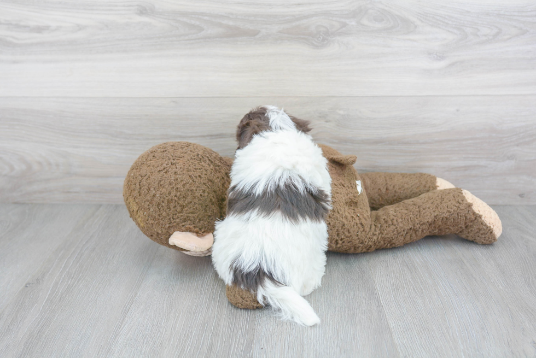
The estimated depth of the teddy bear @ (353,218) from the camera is 64cm.
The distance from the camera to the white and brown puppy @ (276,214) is 56cm.
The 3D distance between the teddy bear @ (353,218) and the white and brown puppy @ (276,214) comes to 13cm.
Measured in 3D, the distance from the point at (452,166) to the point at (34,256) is 64cm.
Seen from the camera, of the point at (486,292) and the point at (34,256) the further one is the point at (34,256).
